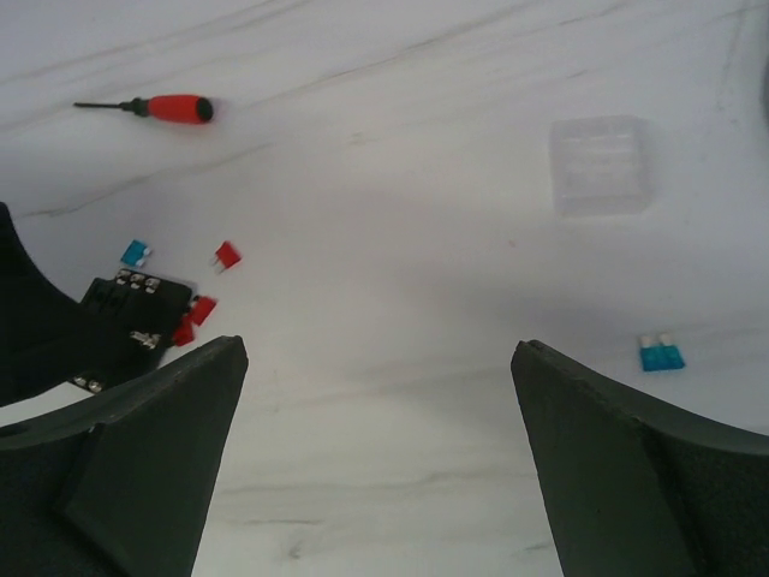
Relative to the jaws, the side-to-side position of the blue fuse at (137, 251) is 18 cm left.
Looking down the gripper's axis, the fingertips are behind the blue fuse at (137, 251) by 16 cm.
